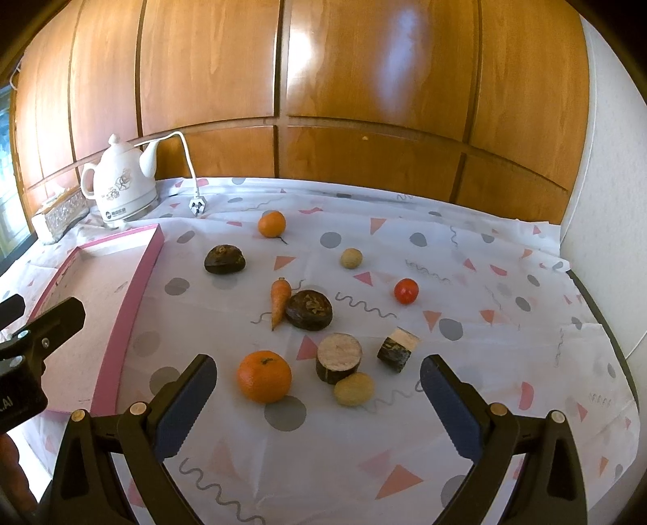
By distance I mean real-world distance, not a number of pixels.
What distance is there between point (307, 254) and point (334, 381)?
183 mm

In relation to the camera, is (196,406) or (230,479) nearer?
(196,406)

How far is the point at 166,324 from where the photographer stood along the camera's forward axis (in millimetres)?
208

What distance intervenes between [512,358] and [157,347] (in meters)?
0.36

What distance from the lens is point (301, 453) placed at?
13.5 cm

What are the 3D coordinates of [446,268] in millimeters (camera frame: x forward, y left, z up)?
(317, -181, 17)

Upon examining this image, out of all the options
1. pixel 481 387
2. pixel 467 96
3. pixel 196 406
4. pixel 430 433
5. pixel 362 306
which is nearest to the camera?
pixel 196 406

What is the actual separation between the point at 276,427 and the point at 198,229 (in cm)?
30.9

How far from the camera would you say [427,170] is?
440mm

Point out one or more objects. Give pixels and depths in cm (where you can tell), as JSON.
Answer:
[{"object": "white wall", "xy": [606, 201]}, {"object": "carrot", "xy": [280, 301], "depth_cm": 23.5}, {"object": "red tomato", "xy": [405, 290], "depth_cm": 25.1}]

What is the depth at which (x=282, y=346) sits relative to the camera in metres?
0.21

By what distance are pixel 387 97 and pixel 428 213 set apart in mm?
245

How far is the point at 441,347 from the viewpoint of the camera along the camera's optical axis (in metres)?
0.21

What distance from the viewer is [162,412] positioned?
0.198 ft

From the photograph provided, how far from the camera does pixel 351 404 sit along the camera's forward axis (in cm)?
16.1

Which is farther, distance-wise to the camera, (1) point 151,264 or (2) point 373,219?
(2) point 373,219

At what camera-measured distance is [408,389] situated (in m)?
0.18

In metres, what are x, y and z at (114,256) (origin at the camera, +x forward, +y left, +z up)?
(0.291, 0.318, 0.038)
